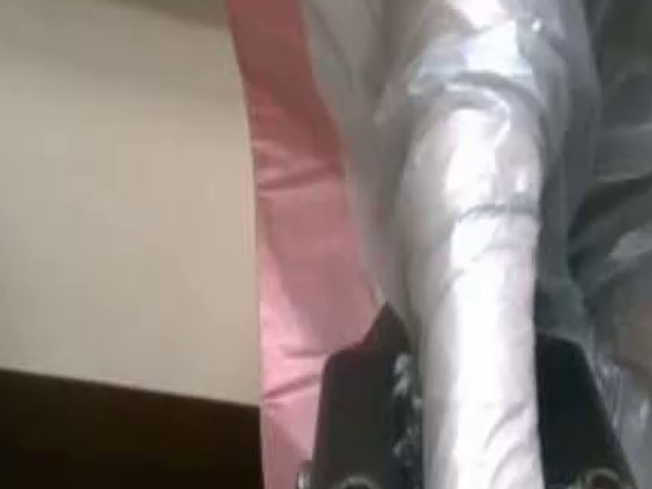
[INFO] depth reading for the point at <559, 463> (centimetres): 10.5
[INFO] estimated depth of the point at <75, 471> (centimetres): 67.8
[INFO] the point at <76, 113> distance from viewpoint (centimetres): 32.5
[INFO] sensor-to-point at <69, 256> distance (centimetres): 33.9
